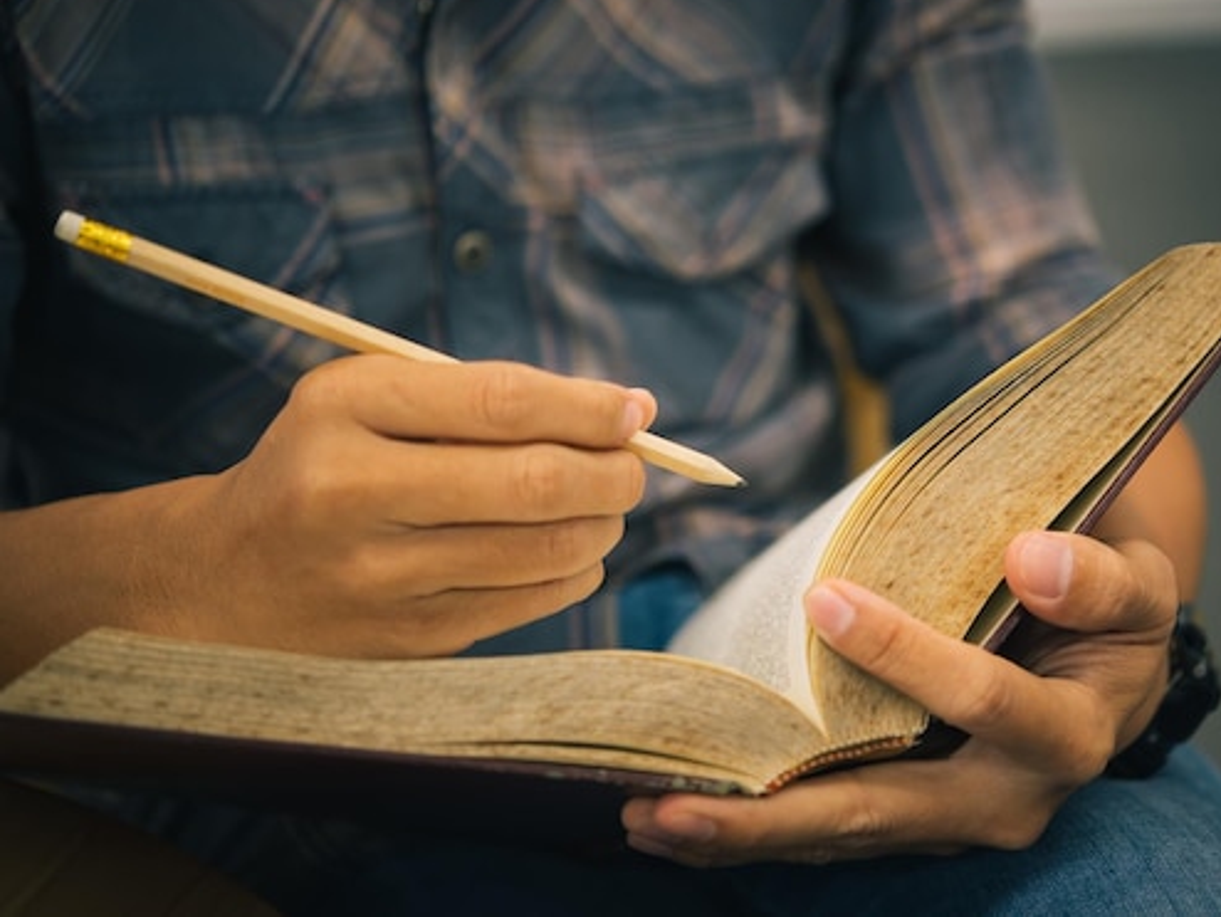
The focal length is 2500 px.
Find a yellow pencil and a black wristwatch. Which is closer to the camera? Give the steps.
Yellow pencil: pixel (327, 325), depth ≈ 57.2 cm
Black wristwatch: pixel (1177, 703), depth ≈ 68.4 cm
Compare the depths: 57.2 < 68.4
Answer: yellow pencil
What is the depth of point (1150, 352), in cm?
60.3
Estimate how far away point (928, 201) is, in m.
0.823
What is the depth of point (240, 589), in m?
0.589
